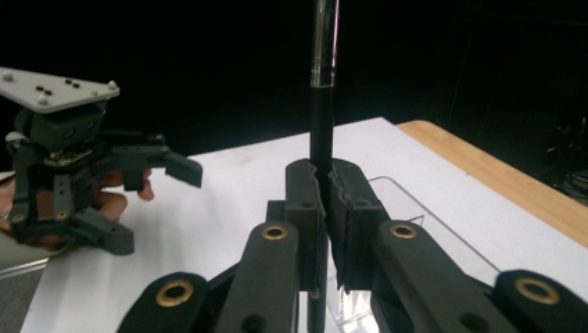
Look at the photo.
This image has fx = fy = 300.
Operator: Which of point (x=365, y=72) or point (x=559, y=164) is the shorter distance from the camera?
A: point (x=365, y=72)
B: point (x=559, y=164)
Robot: A: point (x=365, y=72)
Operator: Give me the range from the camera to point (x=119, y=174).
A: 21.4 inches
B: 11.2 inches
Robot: B: 11.2 inches
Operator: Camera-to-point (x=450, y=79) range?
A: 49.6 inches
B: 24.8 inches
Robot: A: 49.6 inches
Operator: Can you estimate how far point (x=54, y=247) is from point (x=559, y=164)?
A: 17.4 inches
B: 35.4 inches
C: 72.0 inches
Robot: C: 72.0 inches
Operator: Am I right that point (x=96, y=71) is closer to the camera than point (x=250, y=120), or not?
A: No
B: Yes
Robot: B: Yes
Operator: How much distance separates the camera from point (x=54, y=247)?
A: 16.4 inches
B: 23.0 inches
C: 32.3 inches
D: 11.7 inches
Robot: D: 11.7 inches
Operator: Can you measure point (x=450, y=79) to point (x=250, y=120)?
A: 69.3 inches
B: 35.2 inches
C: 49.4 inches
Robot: B: 35.2 inches
